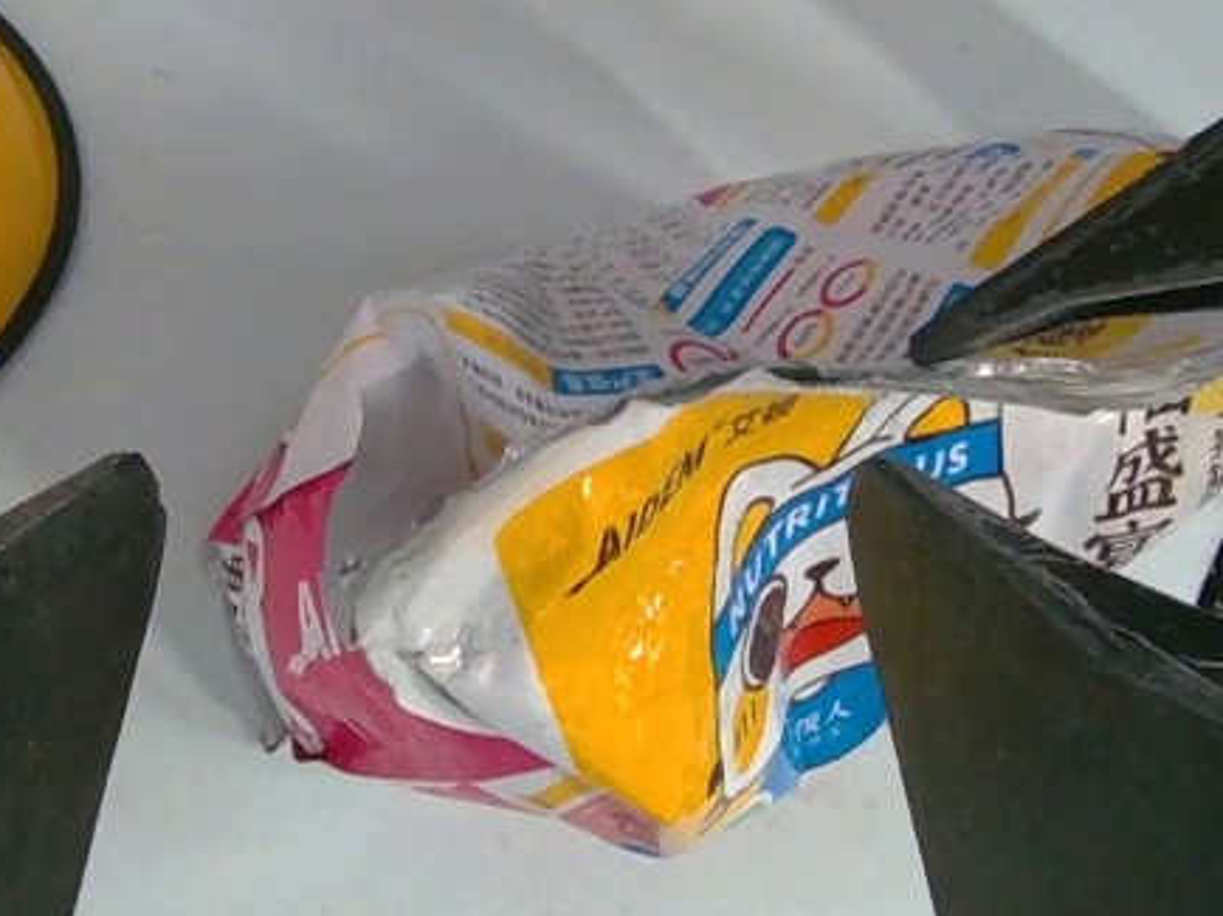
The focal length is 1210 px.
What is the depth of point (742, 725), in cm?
26.3
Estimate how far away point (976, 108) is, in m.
0.57
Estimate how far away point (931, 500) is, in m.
0.12
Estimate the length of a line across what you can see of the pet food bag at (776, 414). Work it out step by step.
Real size ≈ 17.5 cm
Endpoints: (707, 195), (875, 730)
Size in pixels = √((875 − 707)² + (730 − 195)²) = 561 px
